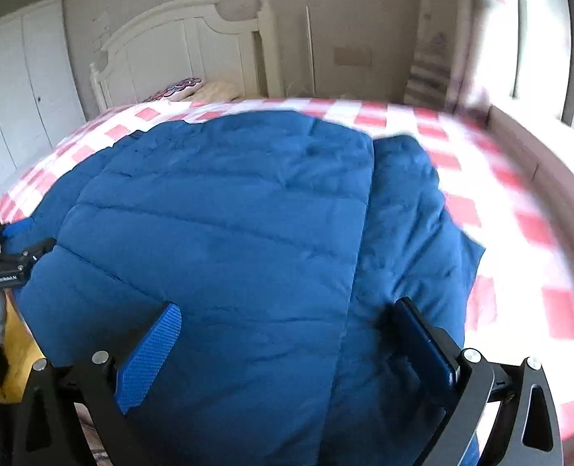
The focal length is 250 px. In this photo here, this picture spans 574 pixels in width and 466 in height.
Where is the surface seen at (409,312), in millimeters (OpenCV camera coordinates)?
(48, 31, 87)

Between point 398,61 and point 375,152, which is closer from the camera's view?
point 375,152

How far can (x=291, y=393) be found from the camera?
7.9 centimetres

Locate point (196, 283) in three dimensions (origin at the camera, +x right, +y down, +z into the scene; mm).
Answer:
(-44, 24, 115)

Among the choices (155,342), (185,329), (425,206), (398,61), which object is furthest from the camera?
(398,61)

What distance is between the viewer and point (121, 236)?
143mm

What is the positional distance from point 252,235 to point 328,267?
44 mm

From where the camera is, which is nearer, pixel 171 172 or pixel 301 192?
pixel 301 192

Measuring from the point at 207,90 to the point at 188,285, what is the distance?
1.238m

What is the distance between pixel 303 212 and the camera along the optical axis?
0.142 m

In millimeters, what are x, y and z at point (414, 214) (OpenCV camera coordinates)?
(74, -11, 135)

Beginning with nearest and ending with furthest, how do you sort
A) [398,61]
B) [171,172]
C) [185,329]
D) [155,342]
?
[155,342], [185,329], [171,172], [398,61]

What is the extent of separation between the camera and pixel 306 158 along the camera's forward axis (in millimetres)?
185

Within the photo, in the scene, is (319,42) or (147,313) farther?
(319,42)

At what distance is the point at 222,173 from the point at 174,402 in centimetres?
15.2

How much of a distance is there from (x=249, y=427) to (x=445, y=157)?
35.8 centimetres

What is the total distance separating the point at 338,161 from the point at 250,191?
0.070 m

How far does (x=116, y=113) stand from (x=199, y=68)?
83.0cm

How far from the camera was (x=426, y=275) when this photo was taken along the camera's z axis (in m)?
0.108

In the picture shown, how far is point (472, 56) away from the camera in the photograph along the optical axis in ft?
1.017

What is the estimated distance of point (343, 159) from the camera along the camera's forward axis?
0.182 meters

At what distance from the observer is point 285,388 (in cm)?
8.0

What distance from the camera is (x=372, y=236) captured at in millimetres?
126
